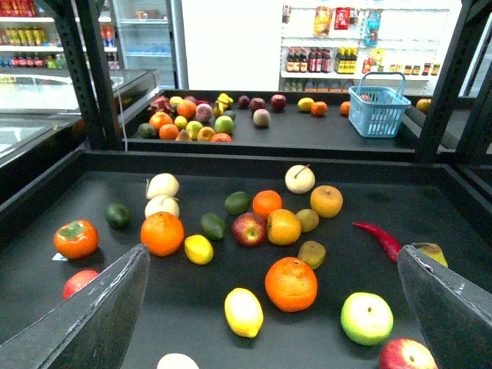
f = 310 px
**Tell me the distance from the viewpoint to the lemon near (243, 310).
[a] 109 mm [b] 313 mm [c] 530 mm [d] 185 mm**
[c] 530 mm

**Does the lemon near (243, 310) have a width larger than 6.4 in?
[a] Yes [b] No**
[b] No

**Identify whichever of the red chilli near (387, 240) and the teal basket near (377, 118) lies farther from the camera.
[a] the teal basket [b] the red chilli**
[a] the teal basket

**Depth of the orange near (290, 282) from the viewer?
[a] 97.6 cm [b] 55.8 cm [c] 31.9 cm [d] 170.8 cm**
[b] 55.8 cm

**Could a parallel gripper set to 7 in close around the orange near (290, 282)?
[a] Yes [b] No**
[a] Yes

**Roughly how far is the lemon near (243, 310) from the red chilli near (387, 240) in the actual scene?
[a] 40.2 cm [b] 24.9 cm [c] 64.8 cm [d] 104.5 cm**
[a] 40.2 cm

